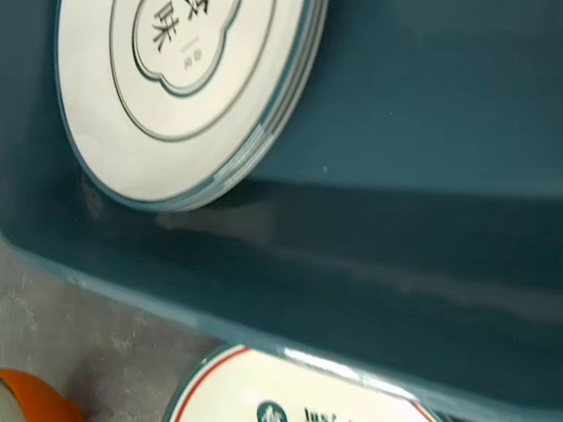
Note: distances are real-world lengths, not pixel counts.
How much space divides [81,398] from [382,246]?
261 millimetres

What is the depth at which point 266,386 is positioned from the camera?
0.820 ft

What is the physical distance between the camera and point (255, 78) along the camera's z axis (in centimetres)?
22.8

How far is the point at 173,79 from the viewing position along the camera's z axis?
0.263 metres

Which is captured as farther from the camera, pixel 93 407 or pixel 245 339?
pixel 93 407

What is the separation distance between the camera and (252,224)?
265 mm

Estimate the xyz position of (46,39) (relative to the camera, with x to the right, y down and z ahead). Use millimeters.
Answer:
(-158, -107, 315)

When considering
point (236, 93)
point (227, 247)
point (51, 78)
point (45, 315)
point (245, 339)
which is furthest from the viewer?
point (45, 315)

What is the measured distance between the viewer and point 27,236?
290mm

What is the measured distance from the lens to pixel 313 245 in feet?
0.802

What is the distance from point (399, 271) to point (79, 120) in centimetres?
20.9

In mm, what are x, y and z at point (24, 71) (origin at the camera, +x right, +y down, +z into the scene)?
(-168, -85, 308)

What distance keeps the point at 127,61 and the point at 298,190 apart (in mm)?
130

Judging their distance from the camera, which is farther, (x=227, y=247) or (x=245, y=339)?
(x=227, y=247)

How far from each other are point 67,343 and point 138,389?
0.085 meters

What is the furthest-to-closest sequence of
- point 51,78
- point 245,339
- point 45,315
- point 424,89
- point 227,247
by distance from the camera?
1. point 45,315
2. point 51,78
3. point 227,247
4. point 424,89
5. point 245,339

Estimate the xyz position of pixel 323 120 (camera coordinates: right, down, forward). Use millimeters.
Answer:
(19, -41, 242)

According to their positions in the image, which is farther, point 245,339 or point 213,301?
point 213,301

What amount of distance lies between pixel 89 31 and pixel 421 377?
10.70 inches

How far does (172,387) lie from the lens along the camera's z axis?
0.300 meters

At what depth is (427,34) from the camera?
21.5cm

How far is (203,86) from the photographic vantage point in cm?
25.0

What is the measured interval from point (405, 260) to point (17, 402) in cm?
25.3
